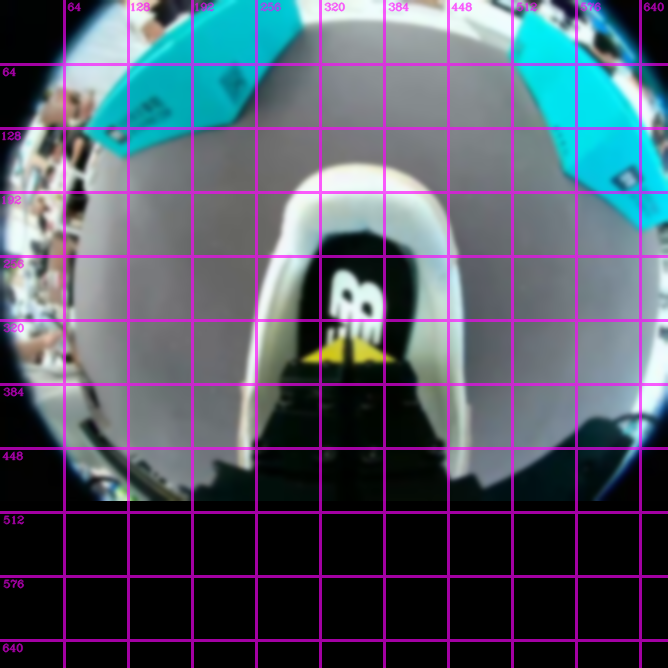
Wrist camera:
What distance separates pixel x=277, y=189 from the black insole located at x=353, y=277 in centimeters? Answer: 11.9
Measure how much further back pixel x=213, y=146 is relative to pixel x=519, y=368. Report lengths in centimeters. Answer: 9.2
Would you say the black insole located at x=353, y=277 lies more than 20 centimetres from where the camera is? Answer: nope
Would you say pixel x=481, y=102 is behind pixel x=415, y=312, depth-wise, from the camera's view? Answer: yep
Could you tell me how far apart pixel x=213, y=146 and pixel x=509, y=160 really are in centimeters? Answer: 32.9
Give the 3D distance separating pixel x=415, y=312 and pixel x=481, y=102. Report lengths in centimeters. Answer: 26.1
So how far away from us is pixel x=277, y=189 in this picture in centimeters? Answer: 18.7
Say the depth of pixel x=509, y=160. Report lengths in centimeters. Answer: 16.0
